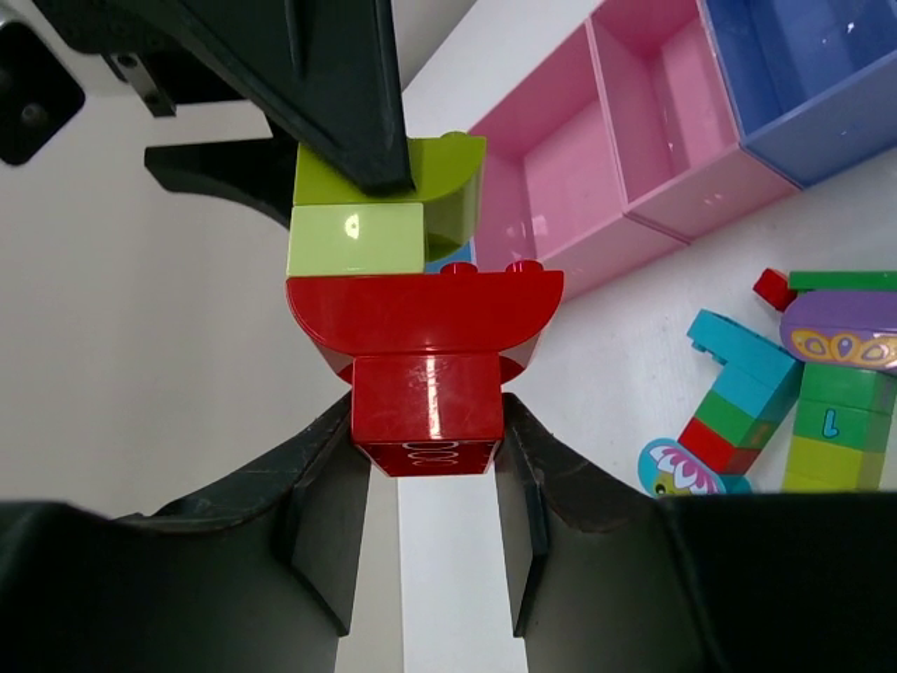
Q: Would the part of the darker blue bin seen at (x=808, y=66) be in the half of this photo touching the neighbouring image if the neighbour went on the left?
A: no
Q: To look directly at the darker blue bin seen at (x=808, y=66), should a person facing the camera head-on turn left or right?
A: left
